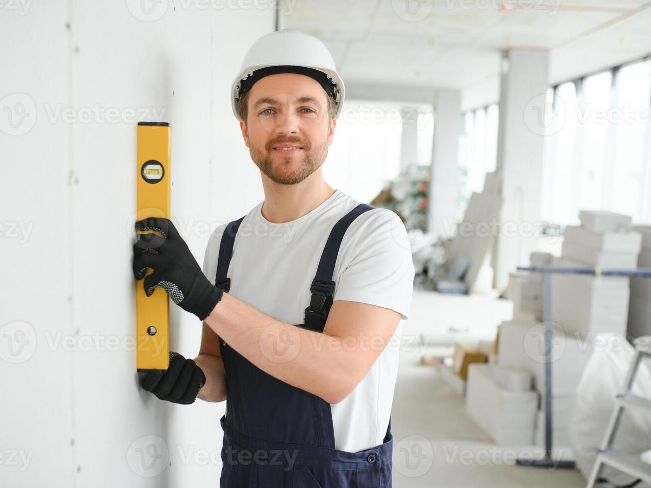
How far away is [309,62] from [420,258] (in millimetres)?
8544

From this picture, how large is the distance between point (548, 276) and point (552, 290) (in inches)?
31.6

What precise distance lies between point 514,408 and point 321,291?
9.95ft

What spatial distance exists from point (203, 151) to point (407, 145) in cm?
1334

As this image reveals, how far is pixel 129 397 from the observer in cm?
112

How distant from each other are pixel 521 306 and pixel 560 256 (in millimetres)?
558

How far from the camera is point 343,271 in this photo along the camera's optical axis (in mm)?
1209

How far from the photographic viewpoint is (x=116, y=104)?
1012 millimetres

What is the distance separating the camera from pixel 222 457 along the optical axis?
139cm

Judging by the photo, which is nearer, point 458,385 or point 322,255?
point 322,255

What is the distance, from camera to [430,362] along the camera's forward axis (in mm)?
5316

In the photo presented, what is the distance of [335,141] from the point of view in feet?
56.2

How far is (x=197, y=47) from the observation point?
1537 millimetres

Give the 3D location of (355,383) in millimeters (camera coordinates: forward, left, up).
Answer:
(1131, -60, -279)

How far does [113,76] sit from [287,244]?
54 cm

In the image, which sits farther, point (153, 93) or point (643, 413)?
point (643, 413)

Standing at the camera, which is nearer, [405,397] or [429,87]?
[405,397]

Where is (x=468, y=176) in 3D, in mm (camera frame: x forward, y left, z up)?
(15058, -3806, 1805)

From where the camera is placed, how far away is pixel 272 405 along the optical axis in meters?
1.26

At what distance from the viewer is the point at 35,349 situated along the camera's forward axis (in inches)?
33.3

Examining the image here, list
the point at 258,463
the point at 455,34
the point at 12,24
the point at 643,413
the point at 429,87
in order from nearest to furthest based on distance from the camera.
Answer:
1. the point at 12,24
2. the point at 258,463
3. the point at 643,413
4. the point at 455,34
5. the point at 429,87

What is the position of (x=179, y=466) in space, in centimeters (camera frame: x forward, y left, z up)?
(152, 40, -60)

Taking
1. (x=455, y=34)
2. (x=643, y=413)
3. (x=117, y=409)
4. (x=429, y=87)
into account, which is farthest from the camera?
(x=429, y=87)
